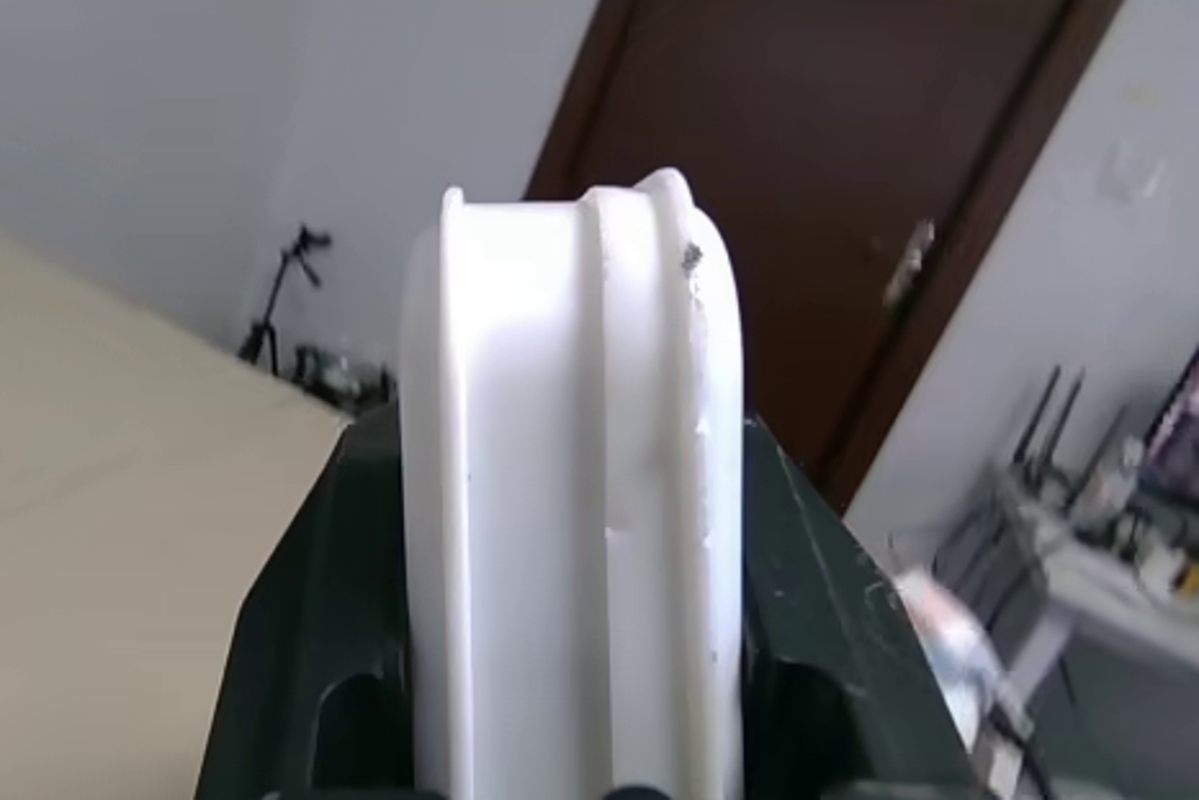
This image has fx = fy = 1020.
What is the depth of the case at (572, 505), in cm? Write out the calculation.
Physical size ≈ 2.8 cm
Edges: (404, 514), (740, 498)
Size in the image = √((740 - 404)² + (514 - 498)²) = 336 px
Depth = focal length × physical size / size in the image = 1020 × 2.8 / 336 = 8.5 cm
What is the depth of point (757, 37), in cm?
229.8
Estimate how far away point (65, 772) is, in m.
0.422
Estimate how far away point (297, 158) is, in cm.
252.8
